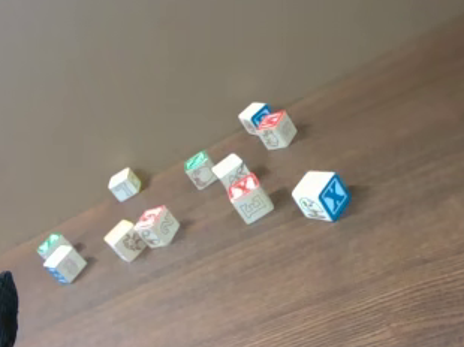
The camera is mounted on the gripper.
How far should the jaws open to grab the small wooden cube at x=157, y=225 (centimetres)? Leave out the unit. 4.2
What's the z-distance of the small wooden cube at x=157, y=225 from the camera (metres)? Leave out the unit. 0.517
